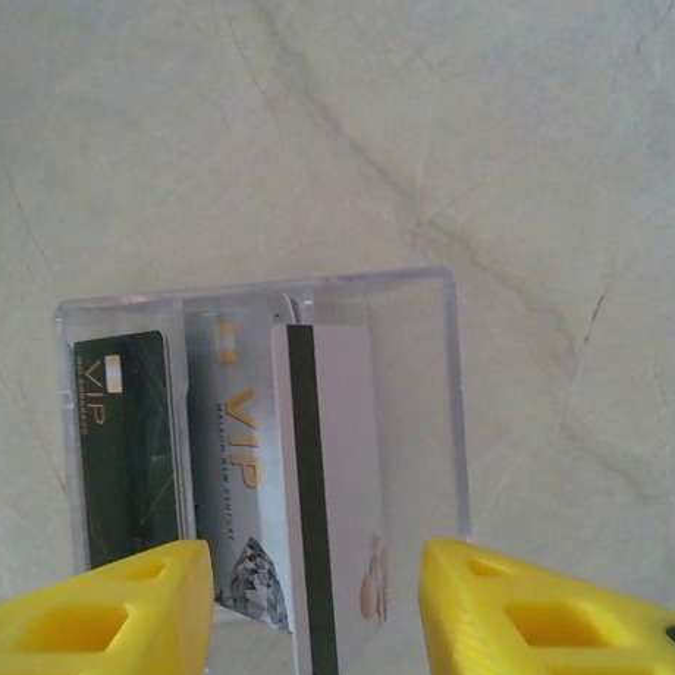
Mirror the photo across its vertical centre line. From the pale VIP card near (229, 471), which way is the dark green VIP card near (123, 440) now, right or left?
right
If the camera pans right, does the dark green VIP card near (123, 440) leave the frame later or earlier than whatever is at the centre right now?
earlier
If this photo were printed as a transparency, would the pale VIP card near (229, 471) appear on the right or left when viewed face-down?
right
